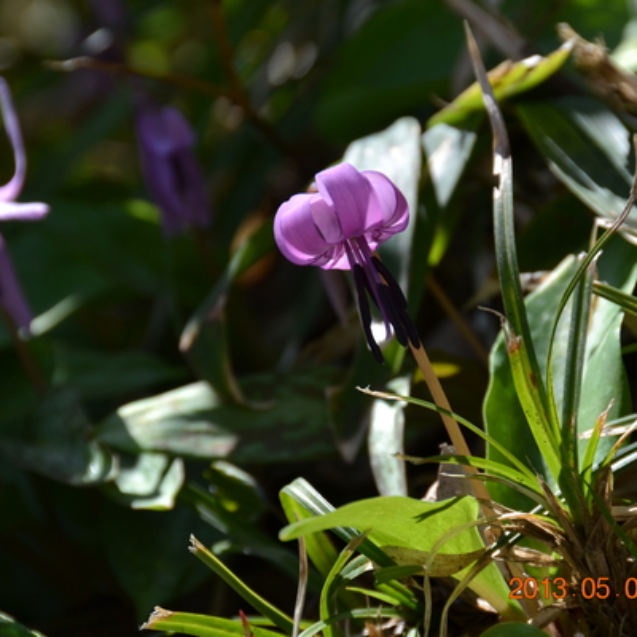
- The spot at <86, 515> or the purple flower seen at <351, 239>, farther from camera?
- the spot at <86, 515>
- Give the 3D distance separating the spot at <456, 161> and the purple flower seen at <351, 239>.
- About 19.4 cm apart.
- Depth reading at the green leaf seen at <511, 287>?
- 43.6 cm, roughly.
- distance camera the thin green stem seen at <449, 422>
- About 43.7 cm.
- What's the camera's distance to the spot at <456, 161>?
- 59.7 cm, roughly.
- Compute the depth of the spot at <134, 473> in camera coordinates.
- About 57.3 cm from the camera.
- How far do you reckon the green leaf seen at <511, 287> is from the thin green stem seen at <449, 422>?
- Just about 5.0 cm.
- How far does the camera sit from the spot at <424, 217>?
- I'd say 58.7 cm.
